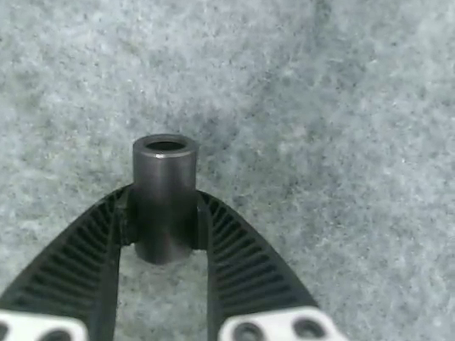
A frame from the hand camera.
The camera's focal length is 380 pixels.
> Measure the width of the dark cylindrical sleeve @ (164, 172) from the image. Measure in m.
Something like 0.019 m.
> Distance of the dark cylindrical sleeve @ (164, 172) from the lens? Measure in m.
The depth is 0.108 m.
> How far does the dark cylindrical sleeve @ (164, 172) extend at its longest? Measure in m.
Roughly 0.039 m at its longest.
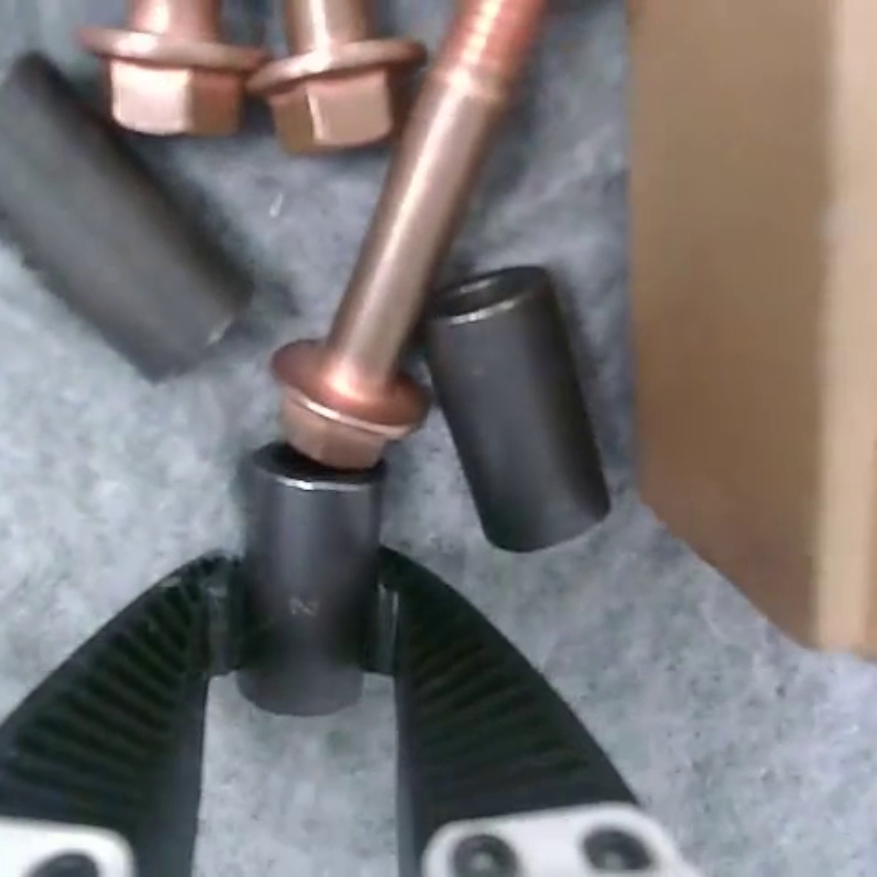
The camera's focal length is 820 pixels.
> Measure the width of the black sleeve @ (307, 550) from the image. Measure in m.
Something like 0.018 m.
> Distance of the black sleeve @ (307, 550) from the lens? Measure in m.
The depth is 0.105 m.
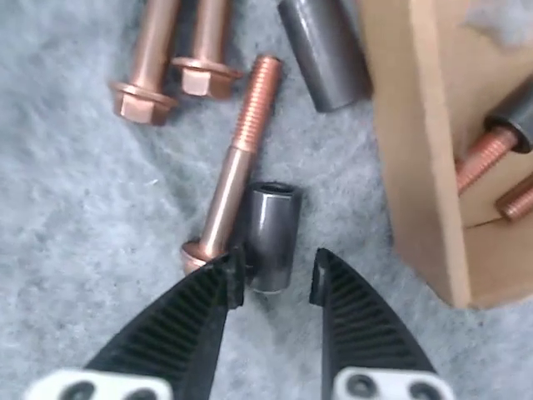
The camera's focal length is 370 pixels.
> Measure the width of the short dark sleeve @ (273, 232) from the image. Measure in m.
Something like 0.017 m.
> Distance of the copper bolt @ (234, 166) from the lens? Measure in m.
The depth is 0.124 m.
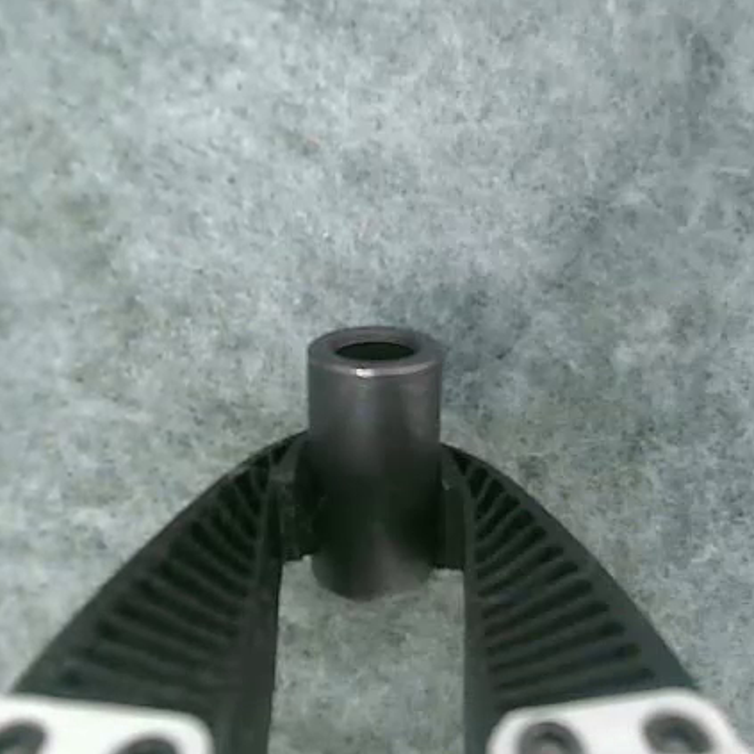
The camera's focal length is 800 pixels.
> Measure the width of the dark sleeve @ (373, 425) from the image. Measure in m.
Something like 0.018 m.
> Distance of the dark sleeve @ (373, 425) from the lens? Measure in m.
The depth is 0.109 m.
